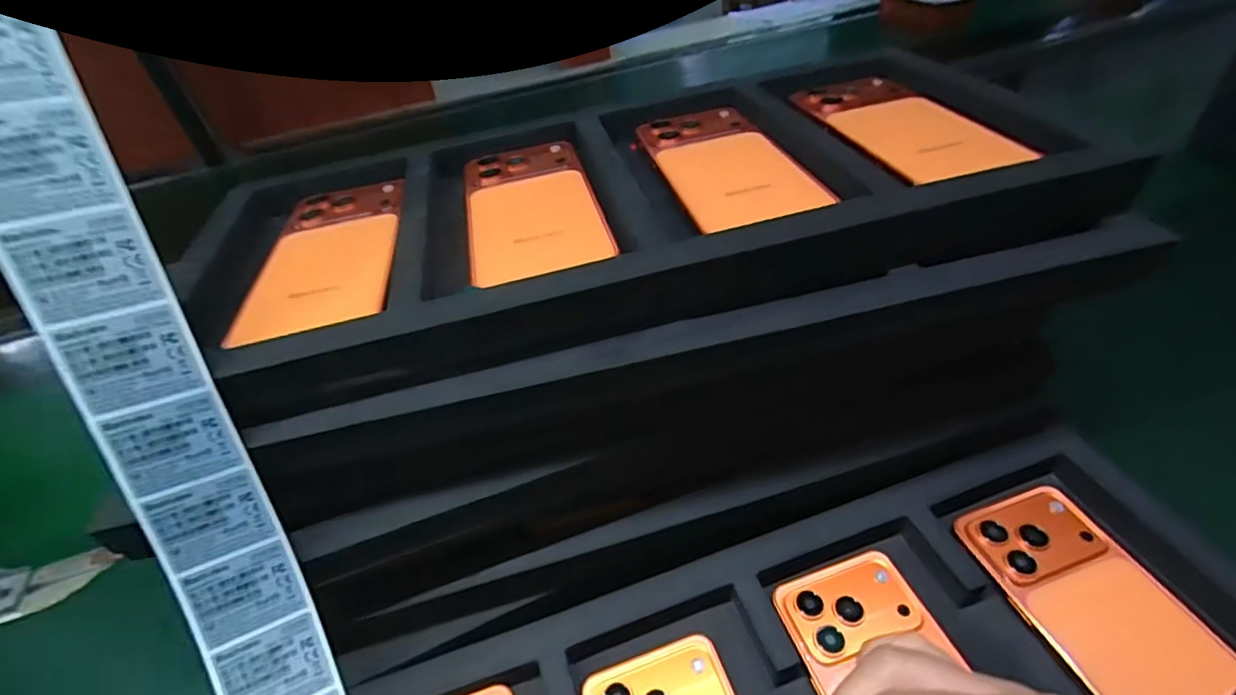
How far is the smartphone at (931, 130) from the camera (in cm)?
35.3
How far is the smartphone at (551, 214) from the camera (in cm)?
32.9
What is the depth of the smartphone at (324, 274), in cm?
31.8
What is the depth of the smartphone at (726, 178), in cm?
34.0
